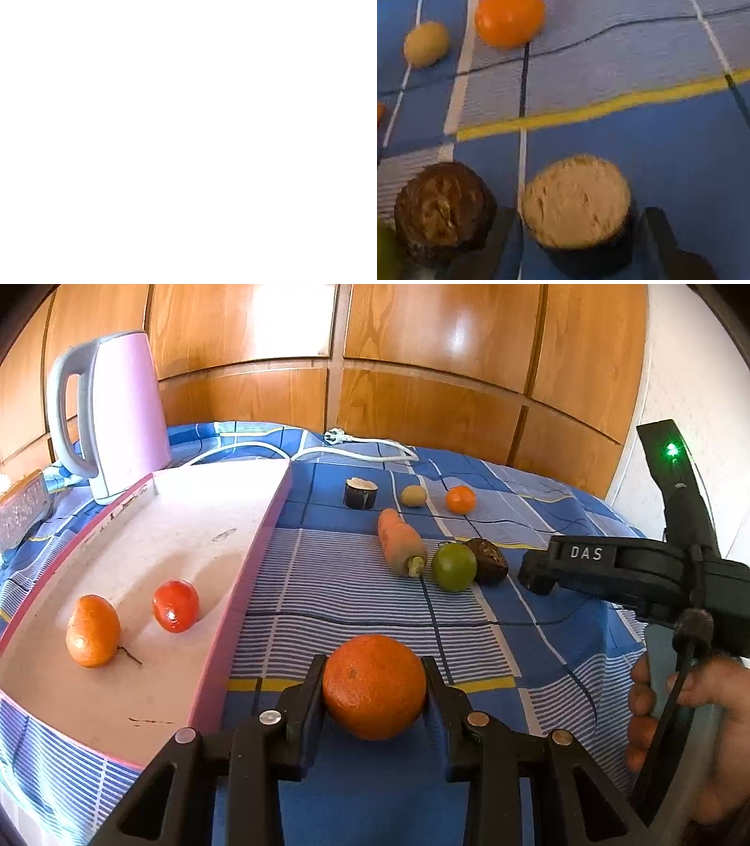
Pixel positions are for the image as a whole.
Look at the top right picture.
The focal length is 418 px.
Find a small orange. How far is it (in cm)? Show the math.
Pixel: (511, 16)
Edge pixels: (474, 19), (546, 15)
Span in the image = √((546 − 474)² + (19 − 15)²) = 72 px
Physical span ≈ 3.9 cm
Distance = focal length × physical span / span in the image = 418 × 3.9 / 72 = 22.6 cm
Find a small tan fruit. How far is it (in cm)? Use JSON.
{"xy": [426, 44], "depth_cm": 22.6}
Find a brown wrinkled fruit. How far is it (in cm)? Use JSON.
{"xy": [444, 214], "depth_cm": 13.7}
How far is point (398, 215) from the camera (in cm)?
14.2
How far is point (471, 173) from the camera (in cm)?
15.0
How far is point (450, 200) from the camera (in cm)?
14.1
